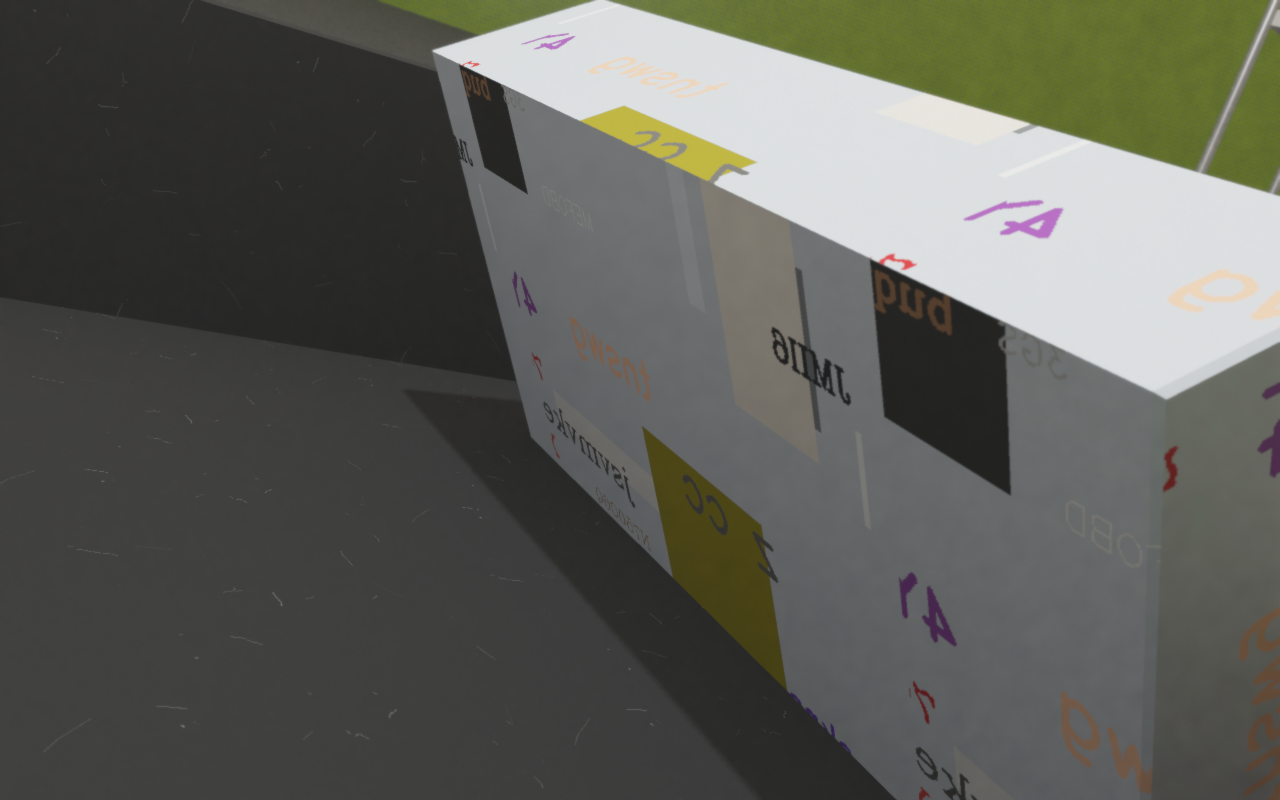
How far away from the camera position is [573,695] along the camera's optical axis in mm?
193

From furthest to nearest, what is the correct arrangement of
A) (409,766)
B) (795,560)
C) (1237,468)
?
(795,560) → (409,766) → (1237,468)

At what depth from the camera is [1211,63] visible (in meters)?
3.453

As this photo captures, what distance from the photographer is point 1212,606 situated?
0.422 ft

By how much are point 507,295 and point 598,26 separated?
0.196 ft

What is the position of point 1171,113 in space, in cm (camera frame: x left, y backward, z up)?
(-143.2, -348.6, 77.2)

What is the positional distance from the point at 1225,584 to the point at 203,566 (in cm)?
14.0

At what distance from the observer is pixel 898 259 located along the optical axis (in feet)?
0.468

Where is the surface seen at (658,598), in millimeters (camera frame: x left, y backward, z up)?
(-3, -239, -37)

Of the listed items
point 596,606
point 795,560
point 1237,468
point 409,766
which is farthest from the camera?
point 596,606

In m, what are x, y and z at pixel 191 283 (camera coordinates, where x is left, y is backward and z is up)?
(0.102, -0.295, 0.027)

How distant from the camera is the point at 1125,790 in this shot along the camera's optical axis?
0.458 ft

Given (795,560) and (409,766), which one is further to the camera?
(795,560)

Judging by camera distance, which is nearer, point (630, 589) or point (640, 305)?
point (640, 305)

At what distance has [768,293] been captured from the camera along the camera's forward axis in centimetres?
16.9

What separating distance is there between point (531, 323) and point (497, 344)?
71 millimetres

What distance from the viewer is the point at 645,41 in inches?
9.33

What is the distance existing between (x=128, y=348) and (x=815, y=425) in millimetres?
166

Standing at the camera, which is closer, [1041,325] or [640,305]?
[1041,325]

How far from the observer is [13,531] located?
0.608 feet

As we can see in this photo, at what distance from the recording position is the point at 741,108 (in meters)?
0.196

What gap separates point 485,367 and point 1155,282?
0.756 feet

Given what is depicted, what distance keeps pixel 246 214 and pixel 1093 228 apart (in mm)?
209
